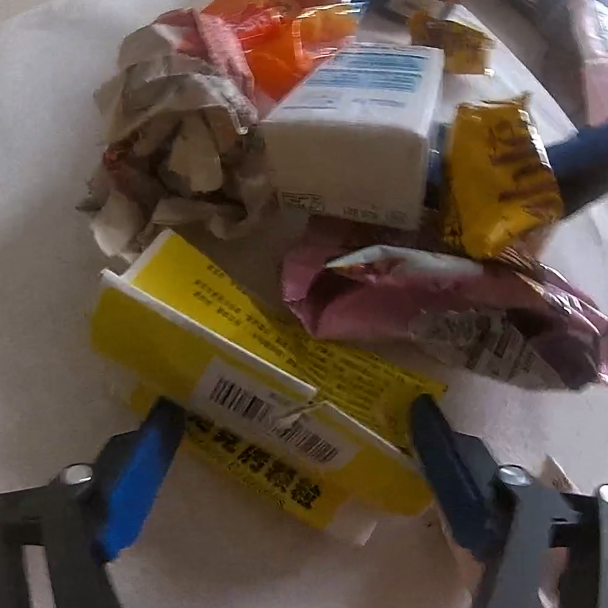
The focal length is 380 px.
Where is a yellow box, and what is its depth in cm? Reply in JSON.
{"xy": [328, 407], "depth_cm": 9.2}
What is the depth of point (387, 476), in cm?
9.8
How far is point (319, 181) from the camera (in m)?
0.114
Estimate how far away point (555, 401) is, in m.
0.161
